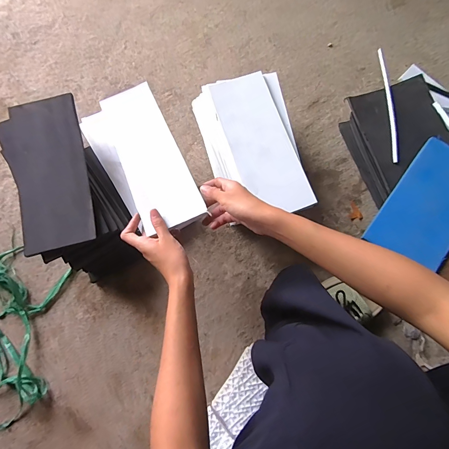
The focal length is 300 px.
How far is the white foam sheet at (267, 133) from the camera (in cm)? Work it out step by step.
Edge pixels: (231, 79), (288, 212)
Actual span ~ 27.1 cm
Span in the image = sqrt((288 - 231)**2 + (212 - 79)**2) = 145 px
Depth = focal length * actual span / span in the image = 300 * 27.1 / 145 = 56.1 cm
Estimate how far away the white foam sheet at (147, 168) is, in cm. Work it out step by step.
Edge pixels: (125, 90), (180, 227)
Actual span ~ 24.7 cm
Span in the image = sqrt((180 - 125)**2 + (227 - 90)**2) = 148 px
Depth = focal length * actual span / span in the image = 300 * 24.7 / 148 = 50.1 cm
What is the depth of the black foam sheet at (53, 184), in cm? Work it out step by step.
Edge pixels: (32, 102), (65, 247)
Actual span ~ 26.0 cm
Span in the image = sqrt((65 - 32)**2 + (247 - 102)**2) = 149 px
Depth = focal length * actual span / span in the image = 300 * 26.0 / 149 = 52.3 cm
